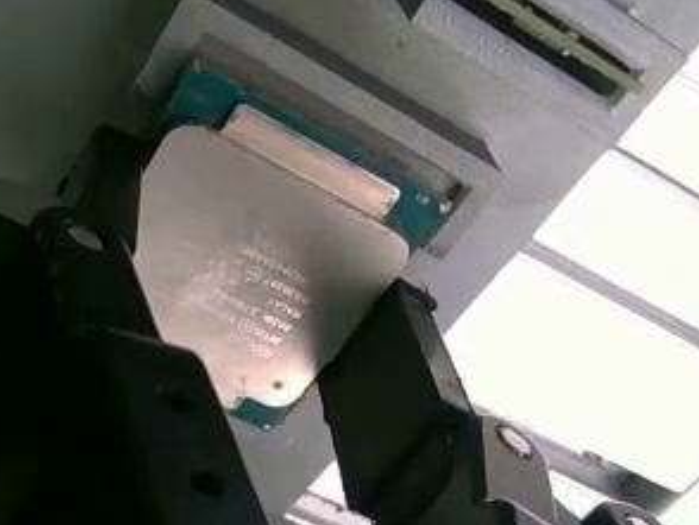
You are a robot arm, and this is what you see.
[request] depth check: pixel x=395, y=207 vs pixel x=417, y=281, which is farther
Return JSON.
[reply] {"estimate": "pixel x=417, y=281"}
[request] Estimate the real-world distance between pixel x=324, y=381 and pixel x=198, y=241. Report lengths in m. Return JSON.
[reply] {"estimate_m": 0.034}
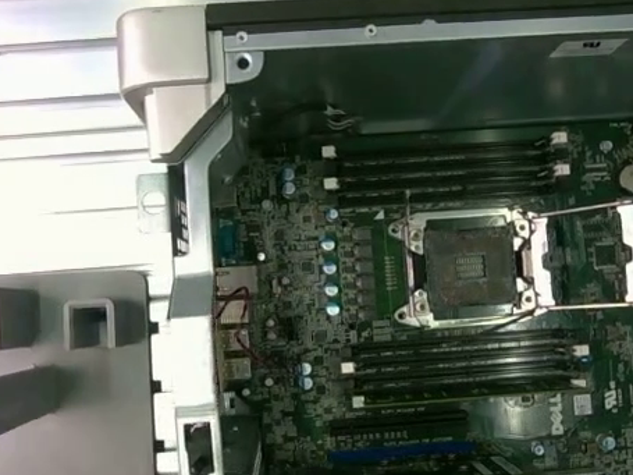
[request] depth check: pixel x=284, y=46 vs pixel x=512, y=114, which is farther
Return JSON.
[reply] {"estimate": "pixel x=512, y=114"}
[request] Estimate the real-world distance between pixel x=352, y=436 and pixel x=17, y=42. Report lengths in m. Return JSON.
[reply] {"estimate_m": 0.353}
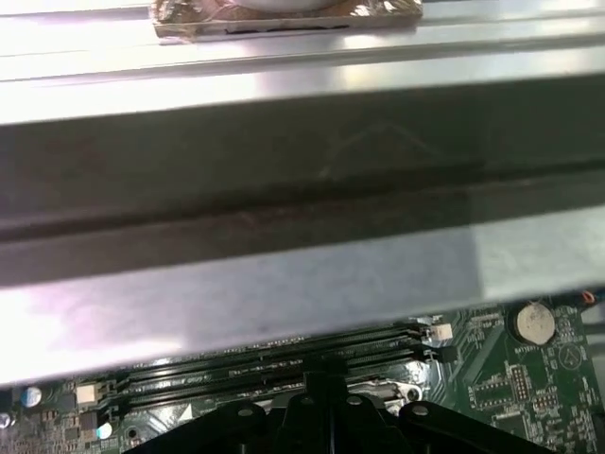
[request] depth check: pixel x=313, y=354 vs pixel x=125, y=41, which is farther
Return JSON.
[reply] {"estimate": "pixel x=125, y=41"}
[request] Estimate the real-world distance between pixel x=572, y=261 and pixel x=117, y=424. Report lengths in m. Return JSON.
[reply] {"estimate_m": 0.191}
